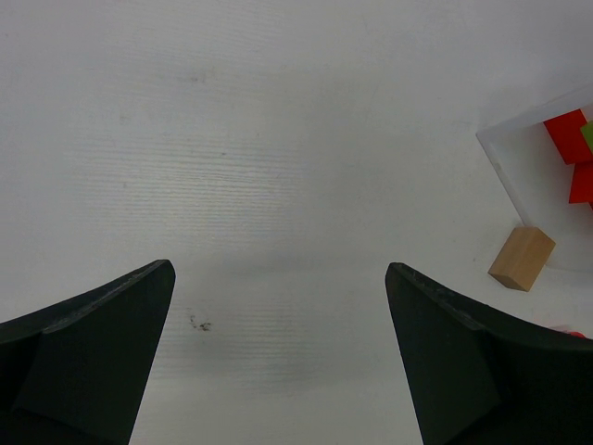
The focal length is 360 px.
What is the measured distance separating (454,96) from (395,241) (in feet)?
0.452

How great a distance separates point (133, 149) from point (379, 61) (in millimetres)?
208

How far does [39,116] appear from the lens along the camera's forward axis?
0.822ft

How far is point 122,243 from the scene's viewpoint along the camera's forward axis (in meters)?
0.259

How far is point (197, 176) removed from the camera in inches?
10.65

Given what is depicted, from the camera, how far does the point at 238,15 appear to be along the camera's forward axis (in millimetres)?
278

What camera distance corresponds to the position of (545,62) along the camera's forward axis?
0.331 metres

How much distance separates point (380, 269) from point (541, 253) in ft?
0.449

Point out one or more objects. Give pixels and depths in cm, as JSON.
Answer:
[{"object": "green block", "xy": [587, 137], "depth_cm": 30.7}]

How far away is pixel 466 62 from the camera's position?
0.316 m

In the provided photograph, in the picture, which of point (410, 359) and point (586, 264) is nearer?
point (410, 359)

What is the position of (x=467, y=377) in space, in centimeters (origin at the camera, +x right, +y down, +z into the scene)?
(4.0, 3.4, 8.2)

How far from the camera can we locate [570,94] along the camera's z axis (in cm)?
32.3

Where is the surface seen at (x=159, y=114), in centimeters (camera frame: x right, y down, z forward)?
(-9.8, -8.4, 26.6)

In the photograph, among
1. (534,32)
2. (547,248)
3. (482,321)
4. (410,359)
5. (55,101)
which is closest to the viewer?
(482,321)

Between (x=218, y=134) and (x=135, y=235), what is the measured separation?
0.096 m

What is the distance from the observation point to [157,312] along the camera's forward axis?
136 mm

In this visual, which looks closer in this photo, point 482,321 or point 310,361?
point 482,321
